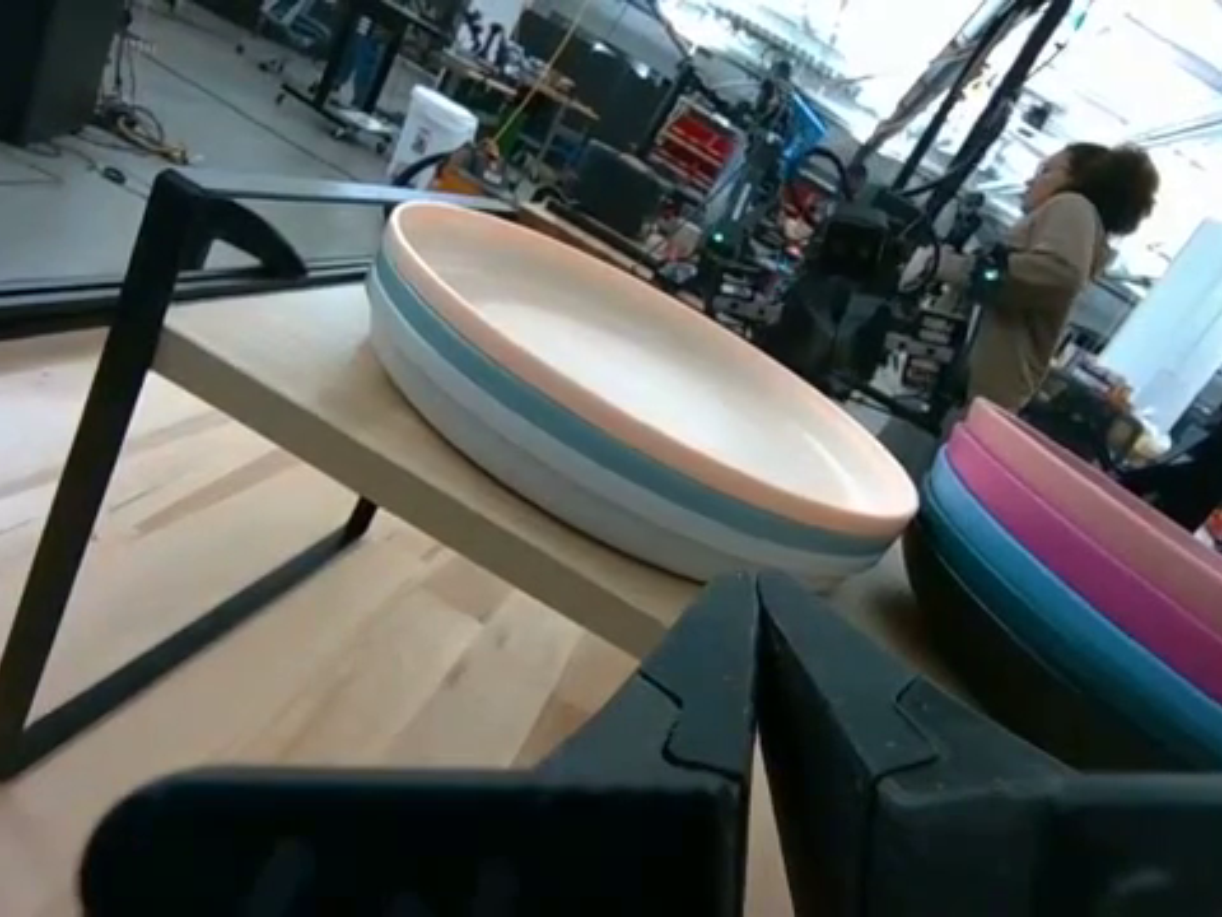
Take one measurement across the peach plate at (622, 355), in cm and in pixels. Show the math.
Real span: about 17.1 cm
Opposite edges: (390, 224), (908, 519)
Apparent span = sqrt((908 - 390)^2 + (519 - 224)^2) = 596 px
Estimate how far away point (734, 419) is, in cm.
34.2
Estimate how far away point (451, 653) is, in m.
0.39
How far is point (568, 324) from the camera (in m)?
0.34
